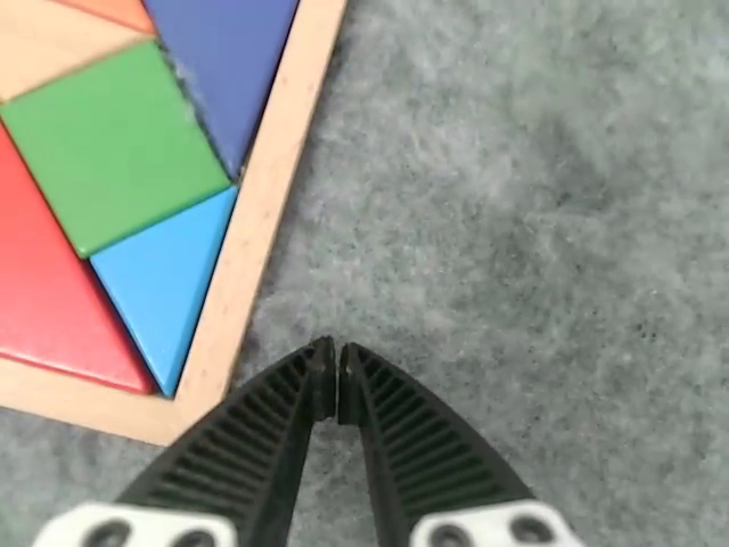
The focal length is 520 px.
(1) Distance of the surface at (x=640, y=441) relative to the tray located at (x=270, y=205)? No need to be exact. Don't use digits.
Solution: one hundred seventeen millimetres
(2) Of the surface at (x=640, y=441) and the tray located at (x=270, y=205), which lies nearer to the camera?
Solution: the tray located at (x=270, y=205)
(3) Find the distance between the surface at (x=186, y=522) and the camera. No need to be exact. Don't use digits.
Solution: seventy-two millimetres
